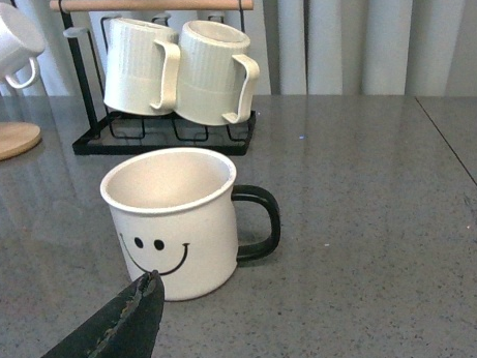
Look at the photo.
How big is the gap between the gripper tips and the small white cup at (144, 55), in centimetres? Tell me briefly.
That's about 42.7 cm.
